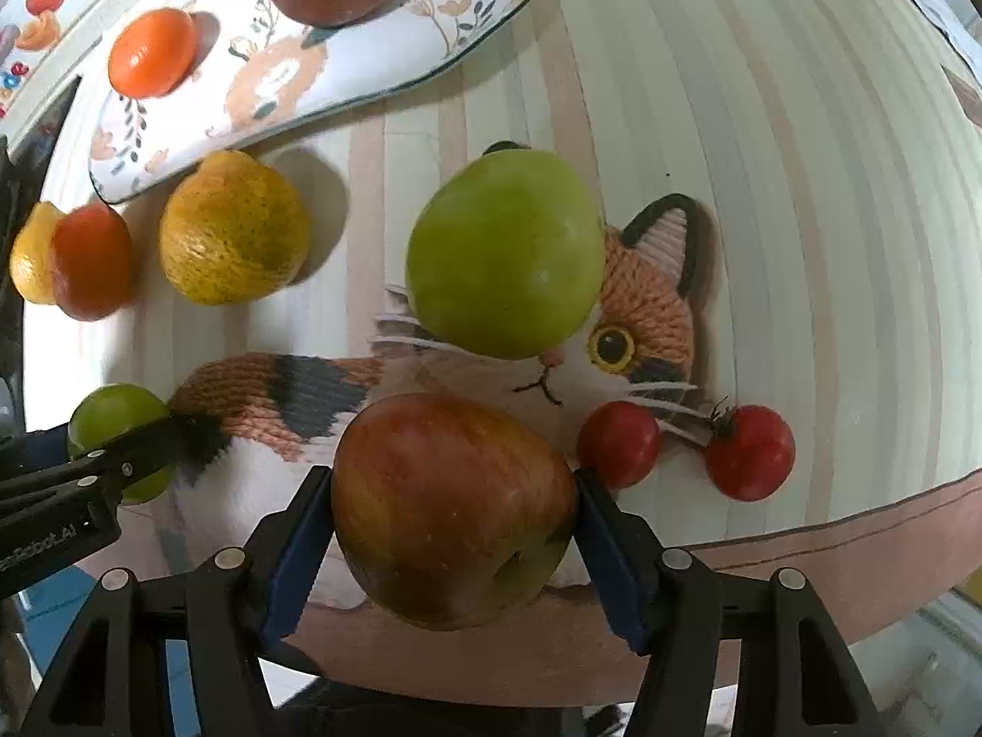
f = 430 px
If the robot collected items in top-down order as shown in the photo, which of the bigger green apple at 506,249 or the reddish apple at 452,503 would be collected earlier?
The bigger green apple
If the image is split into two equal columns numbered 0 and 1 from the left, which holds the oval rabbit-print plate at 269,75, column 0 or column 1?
Column 0
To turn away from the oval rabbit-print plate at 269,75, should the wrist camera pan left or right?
Right
